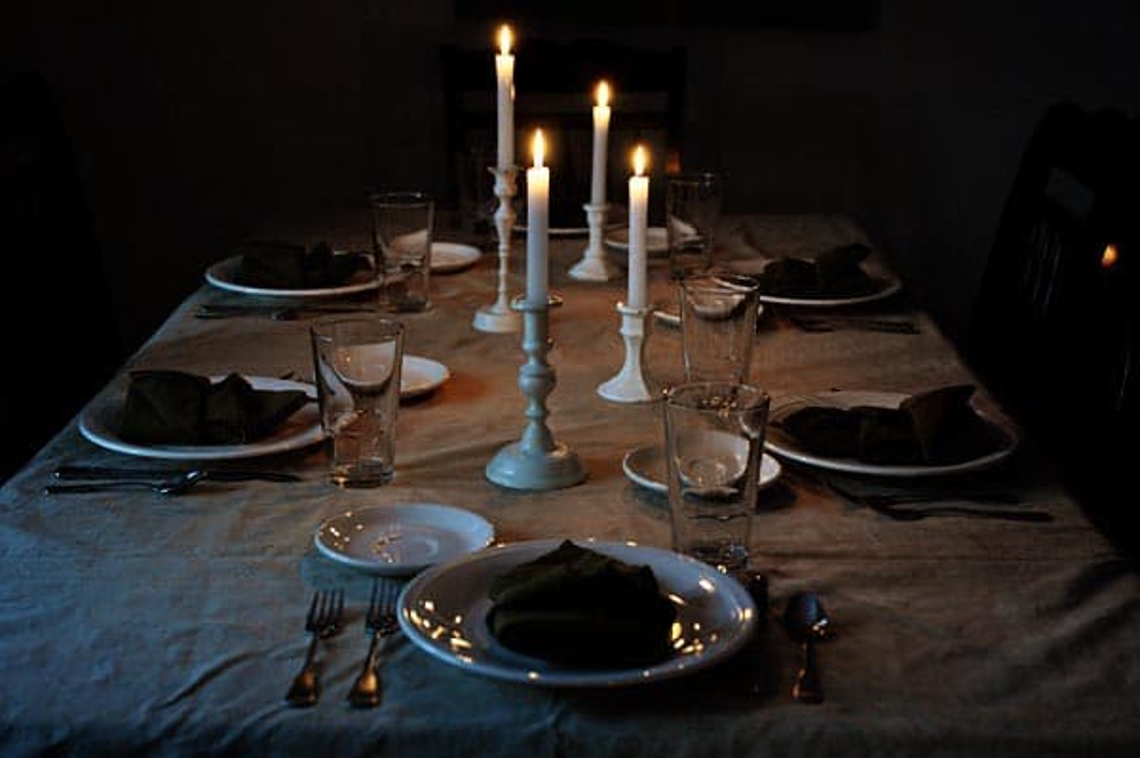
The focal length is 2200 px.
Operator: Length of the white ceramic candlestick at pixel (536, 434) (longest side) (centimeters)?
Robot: Probably 16.7 cm.
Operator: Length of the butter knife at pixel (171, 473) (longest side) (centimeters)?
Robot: Probably 22.0 cm.
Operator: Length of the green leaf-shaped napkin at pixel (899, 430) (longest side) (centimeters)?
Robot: Probably 19.8 cm.
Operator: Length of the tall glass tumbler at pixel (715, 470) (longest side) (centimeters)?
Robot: Probably 14.8 cm.
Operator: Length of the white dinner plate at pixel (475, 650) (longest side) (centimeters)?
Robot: Probably 26.6 cm.
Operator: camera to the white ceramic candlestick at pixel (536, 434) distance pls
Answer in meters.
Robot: That's 1.964 m.
